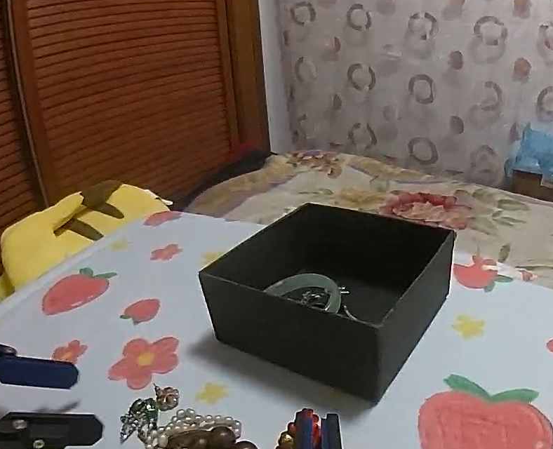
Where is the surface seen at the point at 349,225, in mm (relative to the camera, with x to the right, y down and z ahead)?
(57, 0, 338)

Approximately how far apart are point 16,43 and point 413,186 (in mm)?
1197

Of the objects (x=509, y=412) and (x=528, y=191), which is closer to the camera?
(x=509, y=412)

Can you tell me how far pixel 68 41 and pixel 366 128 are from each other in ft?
5.379

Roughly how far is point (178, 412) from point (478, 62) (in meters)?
2.035

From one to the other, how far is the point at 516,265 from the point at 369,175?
0.640m

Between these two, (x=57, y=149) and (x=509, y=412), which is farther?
(x=57, y=149)

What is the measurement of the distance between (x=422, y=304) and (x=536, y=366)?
0.087 meters

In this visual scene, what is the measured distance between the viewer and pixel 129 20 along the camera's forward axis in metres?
1.028

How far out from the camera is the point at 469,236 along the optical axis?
1016 millimetres

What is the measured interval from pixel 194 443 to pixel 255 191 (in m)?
1.094

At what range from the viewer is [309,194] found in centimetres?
127.8

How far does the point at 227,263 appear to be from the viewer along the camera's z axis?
29.4 cm

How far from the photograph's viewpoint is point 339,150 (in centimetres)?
236.2

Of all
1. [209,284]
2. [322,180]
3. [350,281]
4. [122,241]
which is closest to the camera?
[209,284]

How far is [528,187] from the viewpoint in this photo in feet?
5.310

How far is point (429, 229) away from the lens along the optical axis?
0.296 meters

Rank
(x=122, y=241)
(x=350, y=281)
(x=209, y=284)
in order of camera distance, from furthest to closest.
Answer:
(x=122, y=241) > (x=350, y=281) > (x=209, y=284)

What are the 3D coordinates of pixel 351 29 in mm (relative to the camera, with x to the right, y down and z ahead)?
(351, -1021, 2051)

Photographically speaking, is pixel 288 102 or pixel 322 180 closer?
pixel 322 180

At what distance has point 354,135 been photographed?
7.466 feet

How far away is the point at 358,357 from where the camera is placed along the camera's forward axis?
21.5 centimetres

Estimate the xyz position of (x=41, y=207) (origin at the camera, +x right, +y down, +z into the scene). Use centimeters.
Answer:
(-57.3, -6.9, 94.9)
